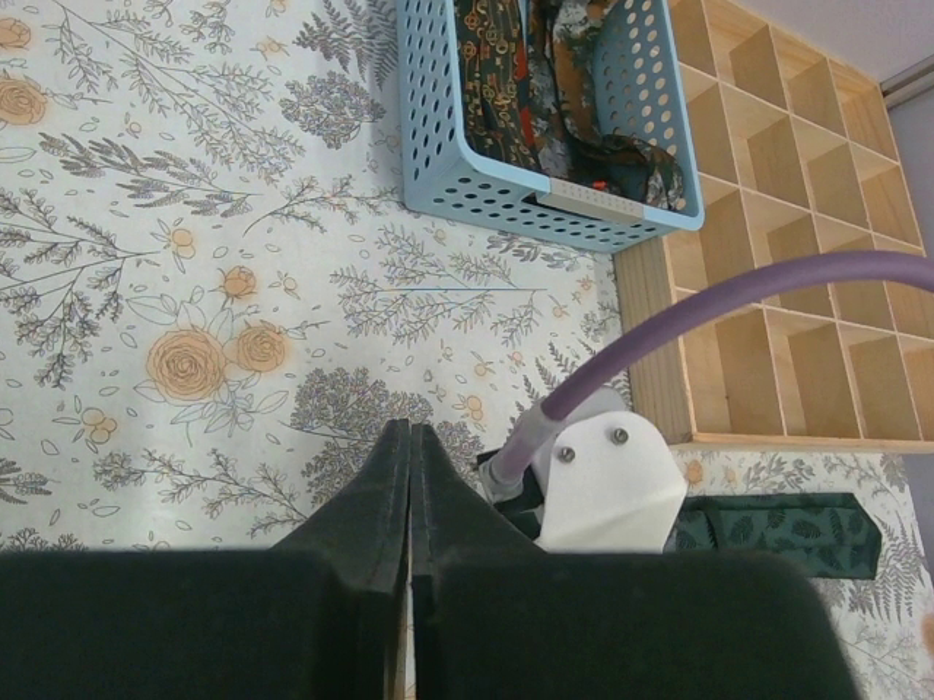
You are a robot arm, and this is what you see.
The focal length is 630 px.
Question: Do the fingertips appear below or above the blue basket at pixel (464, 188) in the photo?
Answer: Below

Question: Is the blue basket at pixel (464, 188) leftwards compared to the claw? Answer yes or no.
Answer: No

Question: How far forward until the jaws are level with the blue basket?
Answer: 10 in

